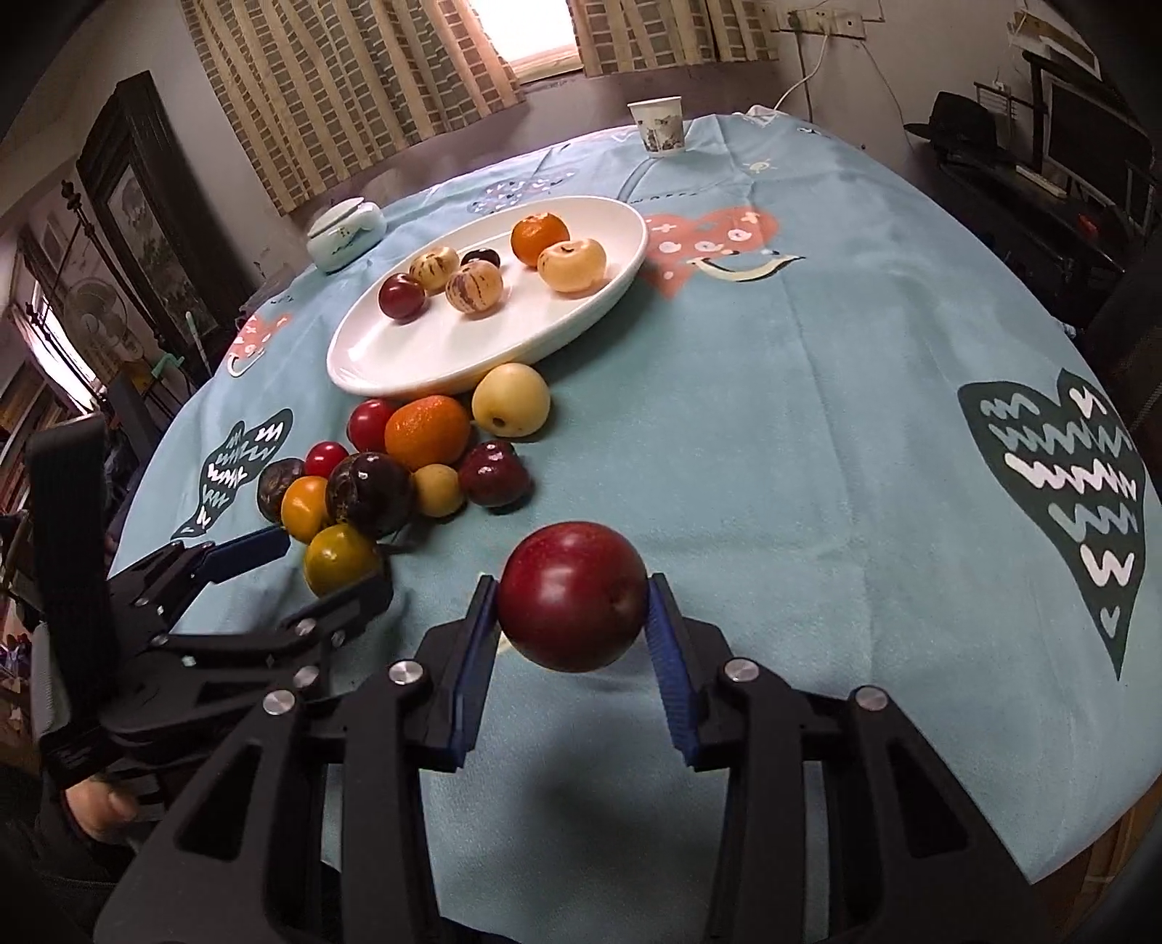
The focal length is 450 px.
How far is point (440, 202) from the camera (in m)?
0.601
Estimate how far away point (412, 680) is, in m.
0.072
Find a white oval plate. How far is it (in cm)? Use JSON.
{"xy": [441, 352], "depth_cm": 29.4}
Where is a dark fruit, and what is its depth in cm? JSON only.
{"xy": [571, 597], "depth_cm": 10.1}
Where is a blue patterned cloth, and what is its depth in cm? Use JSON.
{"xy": [865, 460], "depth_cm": 15.6}
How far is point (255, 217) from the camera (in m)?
1.140
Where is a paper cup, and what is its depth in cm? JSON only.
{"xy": [659, 116], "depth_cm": 42.5}
